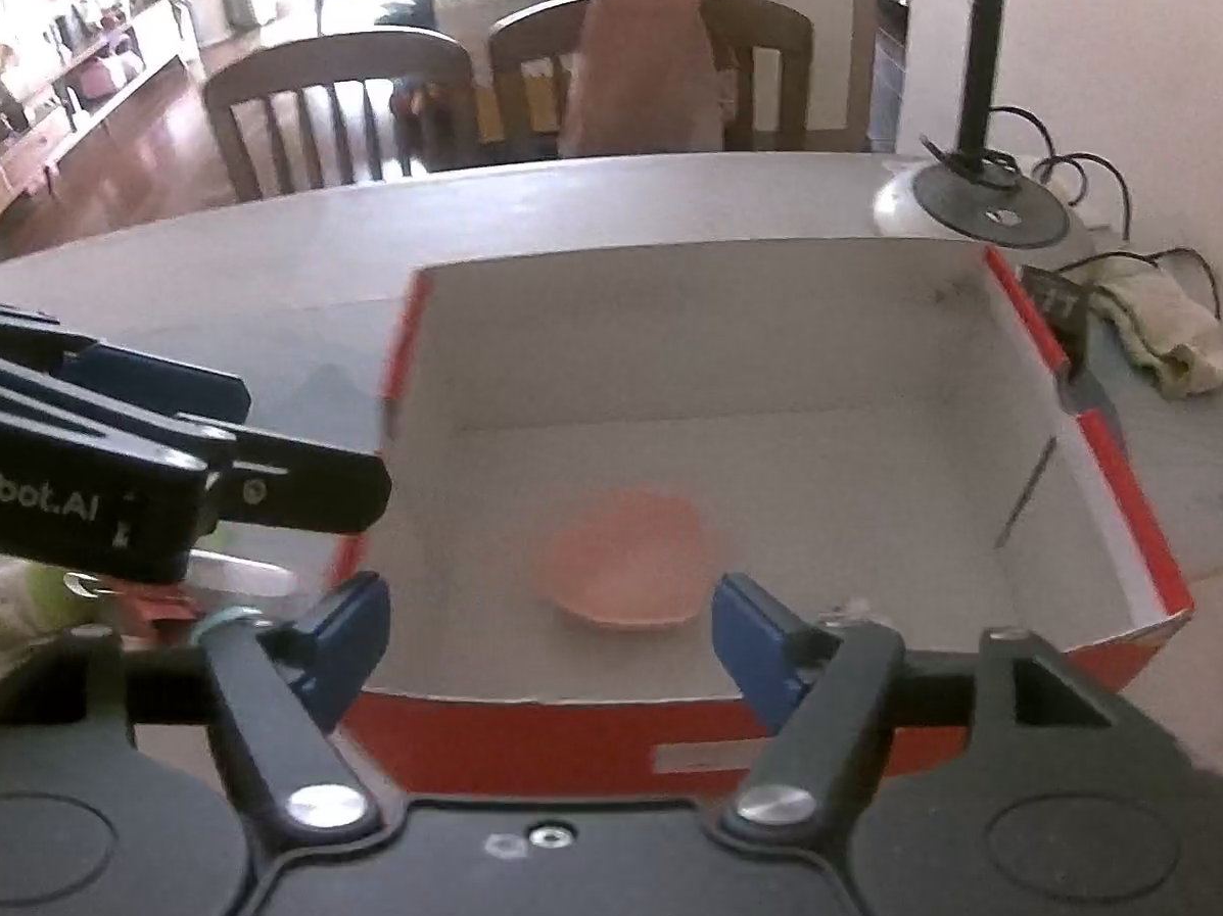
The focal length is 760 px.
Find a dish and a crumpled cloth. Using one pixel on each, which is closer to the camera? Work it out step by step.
Dish: pixel (632, 562), depth ≈ 31.9 cm
Crumpled cloth: pixel (1174, 337), depth ≈ 38.3 cm
Compare the depths: 31.9 < 38.3
Answer: dish
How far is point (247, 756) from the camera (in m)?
0.062
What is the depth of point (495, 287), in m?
0.349
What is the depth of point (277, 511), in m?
0.130
